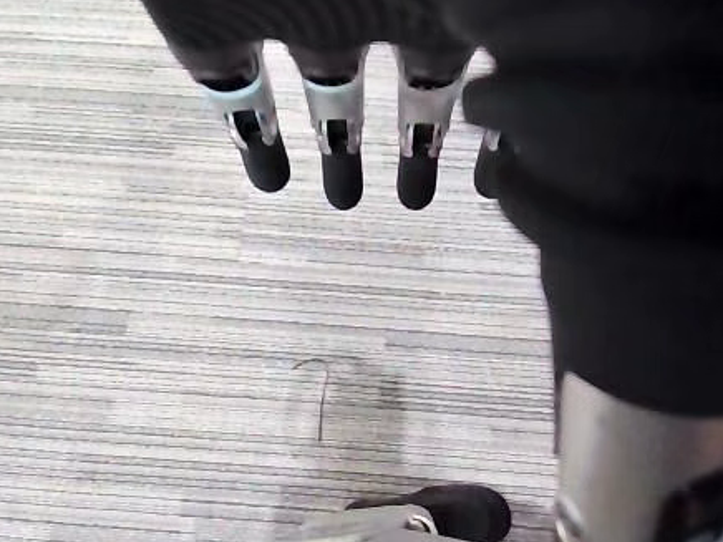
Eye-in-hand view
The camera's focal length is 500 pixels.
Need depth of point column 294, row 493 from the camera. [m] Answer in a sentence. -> The picture puts point column 294, row 493 at a depth of 0.555 m.
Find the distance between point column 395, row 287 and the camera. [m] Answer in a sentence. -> The camera is separated from point column 395, row 287 by 0.633 m.
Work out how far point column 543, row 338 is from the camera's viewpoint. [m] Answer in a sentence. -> The distance between the lens and point column 543, row 338 is 0.599 m.
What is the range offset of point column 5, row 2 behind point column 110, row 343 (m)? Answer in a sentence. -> Seen from the camera, point column 5, row 2 lies further off than point column 110, row 343 by about 0.176 m.
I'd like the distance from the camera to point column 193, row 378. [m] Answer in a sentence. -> Point column 193, row 378 appears at a camera distance of 0.606 m.
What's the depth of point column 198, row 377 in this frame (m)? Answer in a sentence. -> From the viewpoint of this photo, point column 198, row 377 is 0.605 m away.
